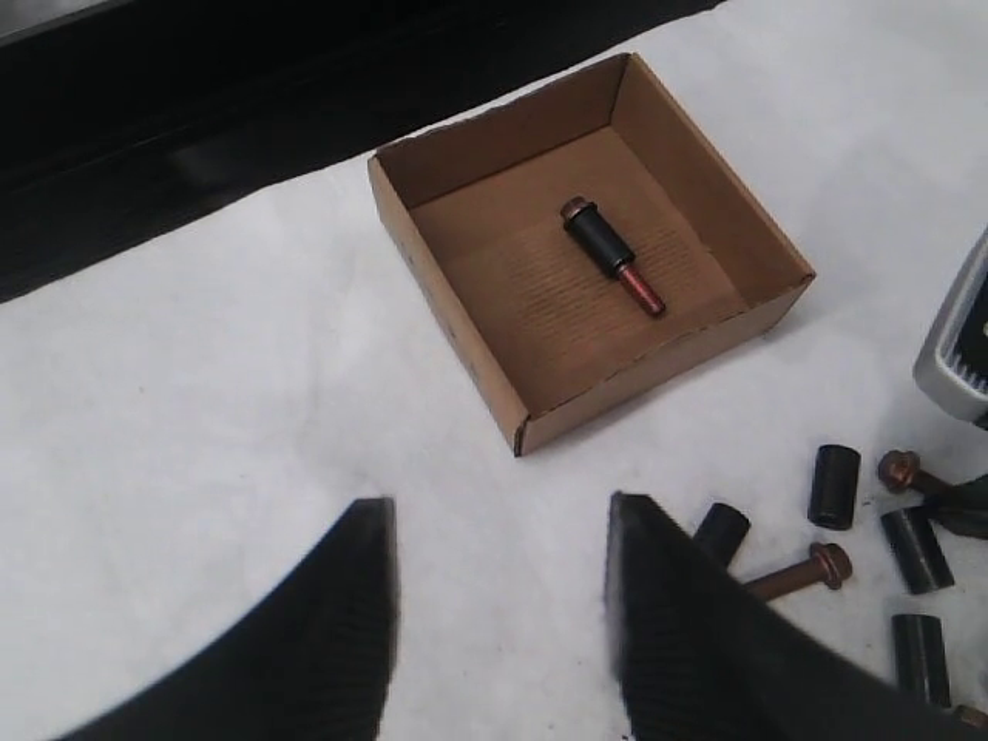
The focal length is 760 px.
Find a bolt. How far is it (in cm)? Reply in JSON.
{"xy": [828, 564], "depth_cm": 32.3}
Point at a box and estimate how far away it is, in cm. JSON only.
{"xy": [558, 346], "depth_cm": 37.1}
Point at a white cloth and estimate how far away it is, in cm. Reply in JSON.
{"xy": [249, 374], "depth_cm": 36.6}
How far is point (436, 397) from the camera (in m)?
0.36
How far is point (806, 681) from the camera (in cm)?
6.9
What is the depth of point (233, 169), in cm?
42.2
